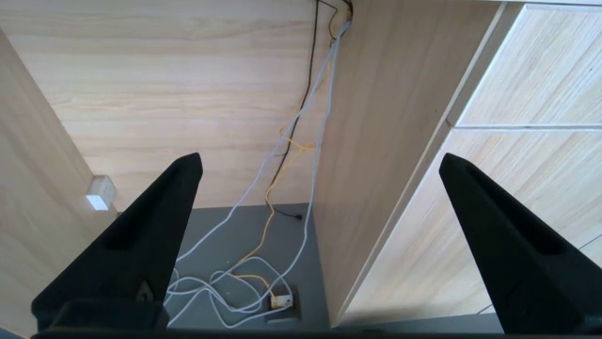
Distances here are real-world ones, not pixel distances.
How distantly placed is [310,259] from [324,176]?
298 mm

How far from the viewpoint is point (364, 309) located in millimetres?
760

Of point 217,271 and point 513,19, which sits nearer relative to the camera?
point 513,19

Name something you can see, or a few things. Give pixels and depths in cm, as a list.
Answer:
- cabinet (404,141): 44.4 cm

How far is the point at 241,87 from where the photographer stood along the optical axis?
0.804 meters

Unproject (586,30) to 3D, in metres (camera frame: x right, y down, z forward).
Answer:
(0.228, -0.120, 0.261)

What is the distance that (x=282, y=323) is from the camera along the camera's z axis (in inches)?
37.52

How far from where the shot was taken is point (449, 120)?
0.341 m

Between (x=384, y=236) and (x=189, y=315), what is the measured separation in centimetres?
70.0

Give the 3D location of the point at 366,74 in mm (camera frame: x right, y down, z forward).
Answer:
(117, -191, 585)

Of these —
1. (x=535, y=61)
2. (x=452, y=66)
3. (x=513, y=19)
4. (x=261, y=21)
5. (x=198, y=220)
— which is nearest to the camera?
(x=513, y=19)

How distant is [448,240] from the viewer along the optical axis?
1.721 ft

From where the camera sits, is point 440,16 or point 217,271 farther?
point 217,271

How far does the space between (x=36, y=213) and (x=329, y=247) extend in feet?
2.355

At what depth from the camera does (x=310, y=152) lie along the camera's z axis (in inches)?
38.82

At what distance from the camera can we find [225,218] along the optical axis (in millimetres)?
1119

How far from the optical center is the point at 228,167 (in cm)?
100.8

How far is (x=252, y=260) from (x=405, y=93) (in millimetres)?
772
